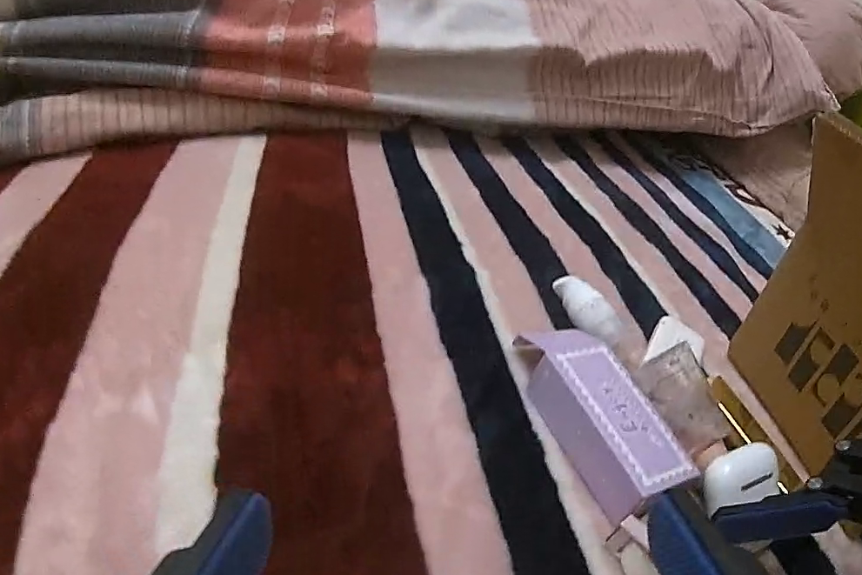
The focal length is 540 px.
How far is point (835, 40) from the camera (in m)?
0.520
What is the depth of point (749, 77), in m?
0.543
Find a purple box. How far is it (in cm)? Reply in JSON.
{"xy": [624, 451], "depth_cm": 21.2}
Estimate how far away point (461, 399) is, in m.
0.245
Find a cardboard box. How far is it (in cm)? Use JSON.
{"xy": [842, 353], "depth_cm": 23.8}
